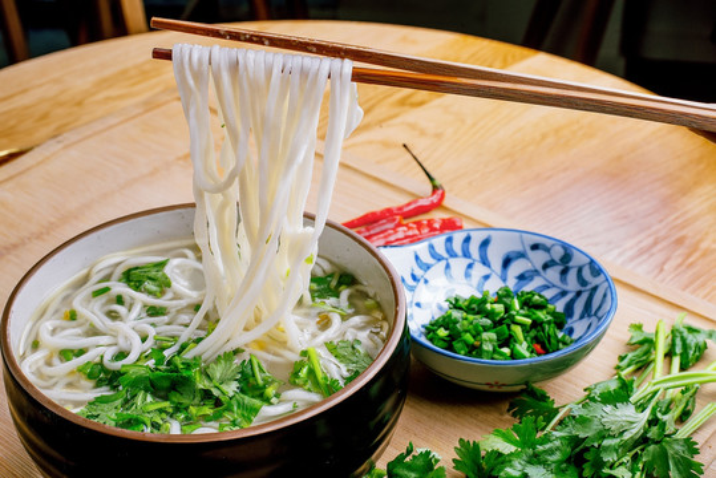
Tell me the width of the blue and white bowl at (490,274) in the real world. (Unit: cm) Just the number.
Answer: 11.9
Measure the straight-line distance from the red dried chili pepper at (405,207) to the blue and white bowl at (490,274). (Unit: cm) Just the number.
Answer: 8.2
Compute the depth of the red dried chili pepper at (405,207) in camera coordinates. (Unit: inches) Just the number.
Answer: 29.6
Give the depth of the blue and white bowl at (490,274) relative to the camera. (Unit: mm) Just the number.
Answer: 697
